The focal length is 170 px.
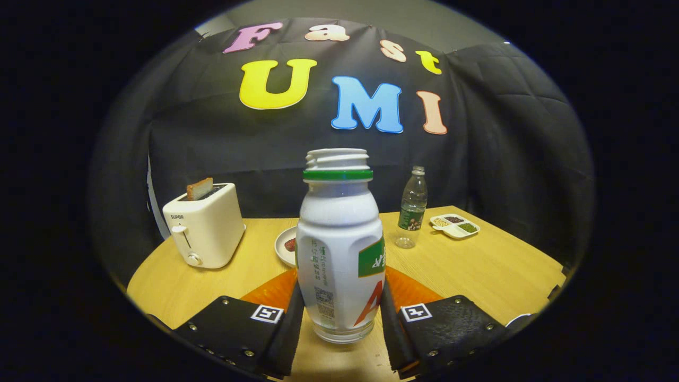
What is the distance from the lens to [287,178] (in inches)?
23.56

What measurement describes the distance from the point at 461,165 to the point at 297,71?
103.6cm

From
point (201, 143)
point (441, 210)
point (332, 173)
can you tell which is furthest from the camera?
point (441, 210)

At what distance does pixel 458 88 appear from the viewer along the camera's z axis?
0.766 metres

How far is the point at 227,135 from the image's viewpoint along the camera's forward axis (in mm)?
481

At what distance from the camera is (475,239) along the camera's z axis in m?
0.409

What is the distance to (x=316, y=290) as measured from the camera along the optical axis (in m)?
0.089

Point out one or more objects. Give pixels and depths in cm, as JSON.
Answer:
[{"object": "uncapped juice bottle", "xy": [339, 249], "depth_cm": 8.0}, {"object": "divided snack dish", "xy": [455, 226], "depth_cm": 48.1}]

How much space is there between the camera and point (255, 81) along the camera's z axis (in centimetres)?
45.2

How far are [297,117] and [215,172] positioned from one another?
0.383m

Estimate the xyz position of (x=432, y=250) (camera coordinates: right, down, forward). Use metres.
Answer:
(0.220, 0.153, 0.383)

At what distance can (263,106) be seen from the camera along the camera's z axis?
49.7cm

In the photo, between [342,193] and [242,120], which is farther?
[242,120]

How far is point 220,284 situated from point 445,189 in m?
1.102

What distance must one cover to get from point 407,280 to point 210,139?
71.2cm

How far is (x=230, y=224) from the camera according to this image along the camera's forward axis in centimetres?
33.0

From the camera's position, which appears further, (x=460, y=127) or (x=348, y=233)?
(x=460, y=127)

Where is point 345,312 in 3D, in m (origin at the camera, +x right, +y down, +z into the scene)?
(0.000, 0.084, 0.087)
